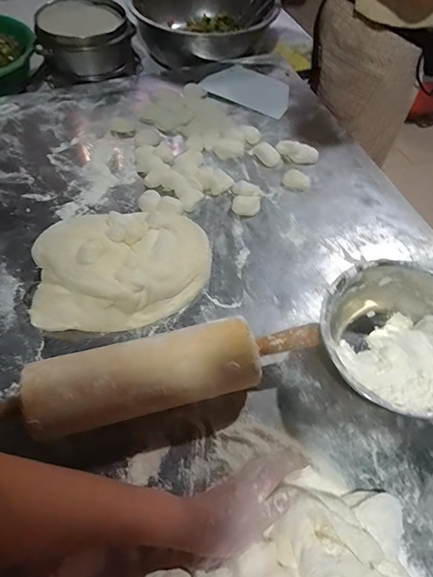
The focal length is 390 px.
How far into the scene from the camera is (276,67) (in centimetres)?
78.4

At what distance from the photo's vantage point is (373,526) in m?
0.361

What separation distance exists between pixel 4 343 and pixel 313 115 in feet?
2.059

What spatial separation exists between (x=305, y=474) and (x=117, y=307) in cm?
28.9

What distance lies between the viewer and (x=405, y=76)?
2.486 ft

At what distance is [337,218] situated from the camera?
2.001 ft

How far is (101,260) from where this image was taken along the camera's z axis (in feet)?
1.578

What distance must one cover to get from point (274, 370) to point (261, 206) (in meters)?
0.266

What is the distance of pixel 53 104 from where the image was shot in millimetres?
668

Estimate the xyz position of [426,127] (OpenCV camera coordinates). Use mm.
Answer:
(904, -693, 1655)

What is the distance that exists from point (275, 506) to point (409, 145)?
1.765 m

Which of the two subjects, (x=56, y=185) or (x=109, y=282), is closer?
(x=109, y=282)

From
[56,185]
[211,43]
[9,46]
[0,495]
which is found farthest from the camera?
[211,43]

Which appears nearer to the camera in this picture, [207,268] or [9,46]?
[207,268]

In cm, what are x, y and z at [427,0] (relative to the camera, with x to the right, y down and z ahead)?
(34.9, -47.5, 63.9)

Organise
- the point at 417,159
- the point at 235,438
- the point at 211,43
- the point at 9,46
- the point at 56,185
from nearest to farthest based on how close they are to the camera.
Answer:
the point at 235,438, the point at 56,185, the point at 9,46, the point at 211,43, the point at 417,159

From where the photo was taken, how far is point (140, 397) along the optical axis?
1.259 ft

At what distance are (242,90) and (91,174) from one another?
34.1 cm

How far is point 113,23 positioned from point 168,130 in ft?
0.641

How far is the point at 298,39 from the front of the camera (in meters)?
0.963

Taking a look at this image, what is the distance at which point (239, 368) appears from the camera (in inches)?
15.92

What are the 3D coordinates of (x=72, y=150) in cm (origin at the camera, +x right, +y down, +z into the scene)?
(-23.3, -22.3, 63.6)

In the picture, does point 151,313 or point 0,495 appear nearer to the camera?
point 0,495
